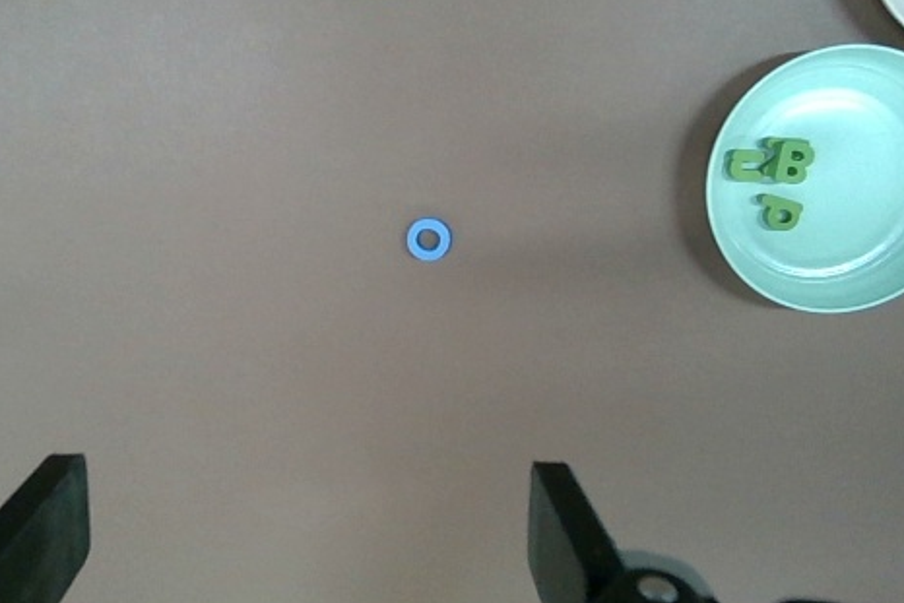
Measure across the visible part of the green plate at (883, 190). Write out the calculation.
Actual size ≈ 19.7 cm
Opposite edges: (839, 47), (839, 311)
Size in the image = 311 − 47 = 264 px
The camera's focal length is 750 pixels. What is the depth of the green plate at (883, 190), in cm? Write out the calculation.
Depth = focal length × actual size ÷ size in the image = 750 × 19.7 ÷ 264 = 56.0 cm
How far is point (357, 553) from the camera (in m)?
0.631
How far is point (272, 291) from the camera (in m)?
0.596
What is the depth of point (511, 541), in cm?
62.6
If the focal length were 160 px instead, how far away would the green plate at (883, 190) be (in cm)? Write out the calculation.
Depth = focal length × actual size ÷ size in the image = 160 × 19.7 ÷ 264 = 11.9 cm
